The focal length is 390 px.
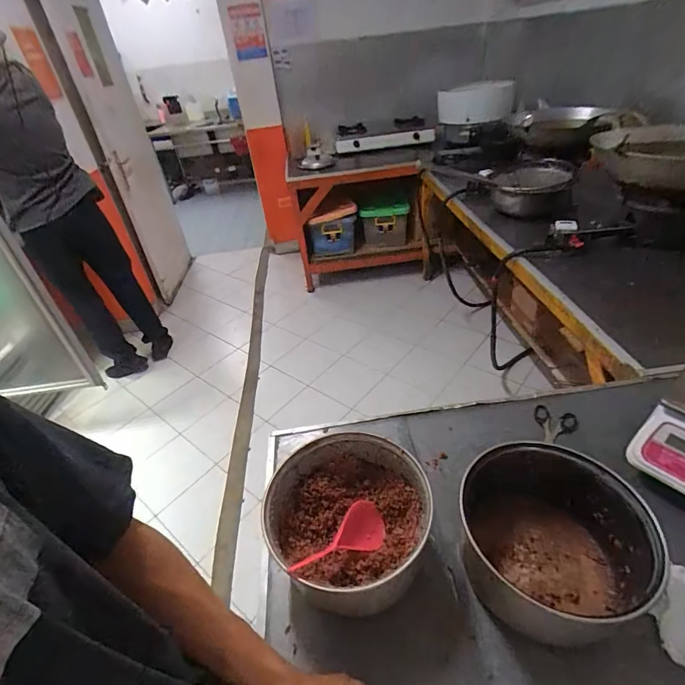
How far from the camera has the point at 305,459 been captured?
63.6 cm

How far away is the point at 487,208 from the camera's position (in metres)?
1.672

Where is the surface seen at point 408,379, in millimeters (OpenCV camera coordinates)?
(345, 192, 2058)

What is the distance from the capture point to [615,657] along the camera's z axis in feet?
1.566

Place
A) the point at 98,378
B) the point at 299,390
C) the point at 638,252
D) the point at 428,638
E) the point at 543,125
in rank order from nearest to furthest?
the point at 428,638, the point at 638,252, the point at 543,125, the point at 98,378, the point at 299,390

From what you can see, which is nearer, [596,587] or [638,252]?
[596,587]

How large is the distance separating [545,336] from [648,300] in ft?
1.551

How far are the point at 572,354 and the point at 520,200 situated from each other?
0.672 m

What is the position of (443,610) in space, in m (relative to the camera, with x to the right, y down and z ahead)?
(0.139, 0.367, 0.540)

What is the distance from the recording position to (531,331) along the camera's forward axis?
1.814m

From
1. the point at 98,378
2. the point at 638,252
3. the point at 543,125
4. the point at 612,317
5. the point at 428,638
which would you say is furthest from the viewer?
the point at 98,378

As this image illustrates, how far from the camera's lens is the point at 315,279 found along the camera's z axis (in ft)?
9.550

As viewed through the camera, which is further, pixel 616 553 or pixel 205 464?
pixel 205 464

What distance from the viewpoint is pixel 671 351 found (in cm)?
131.1

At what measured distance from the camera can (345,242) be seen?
2708 millimetres

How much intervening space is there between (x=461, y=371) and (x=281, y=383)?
946 millimetres

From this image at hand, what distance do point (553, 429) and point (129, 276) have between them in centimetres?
214.1

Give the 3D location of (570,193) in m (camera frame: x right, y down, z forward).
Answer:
(0.832, -0.543, 1.439)

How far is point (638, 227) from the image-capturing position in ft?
3.983

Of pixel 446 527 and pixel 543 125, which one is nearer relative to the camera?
pixel 446 527

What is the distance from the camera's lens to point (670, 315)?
1.280 meters

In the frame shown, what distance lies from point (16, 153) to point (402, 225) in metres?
1.990

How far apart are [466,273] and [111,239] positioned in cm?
199.8
